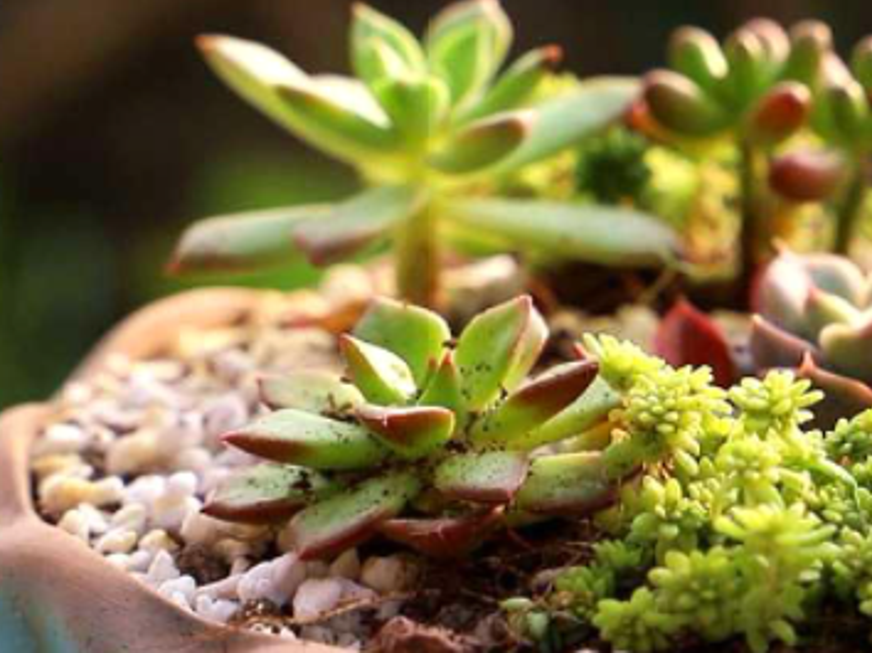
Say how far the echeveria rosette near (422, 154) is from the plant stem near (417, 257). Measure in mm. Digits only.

25

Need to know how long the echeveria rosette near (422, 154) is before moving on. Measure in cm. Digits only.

7

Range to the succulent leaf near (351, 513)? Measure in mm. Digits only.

430

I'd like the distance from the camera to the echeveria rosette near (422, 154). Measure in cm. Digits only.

50

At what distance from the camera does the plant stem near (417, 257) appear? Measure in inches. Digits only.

20

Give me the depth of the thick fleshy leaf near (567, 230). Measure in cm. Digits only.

50

